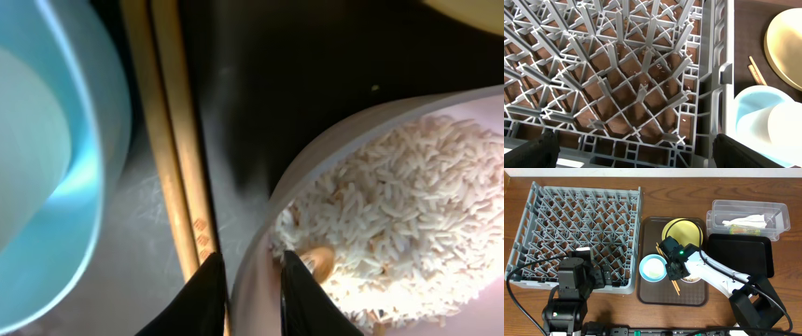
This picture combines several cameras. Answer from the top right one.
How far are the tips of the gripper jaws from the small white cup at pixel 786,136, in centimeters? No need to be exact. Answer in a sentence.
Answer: The straight-line distance between the gripper tips and the small white cup at pixel 786,136 is 21 centimeters.
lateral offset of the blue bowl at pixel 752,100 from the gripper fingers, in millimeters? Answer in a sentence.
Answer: Relative to the jaws, the side-to-side position of the blue bowl at pixel 752,100 is 193 millimeters right.
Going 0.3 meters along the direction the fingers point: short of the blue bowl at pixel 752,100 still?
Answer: no
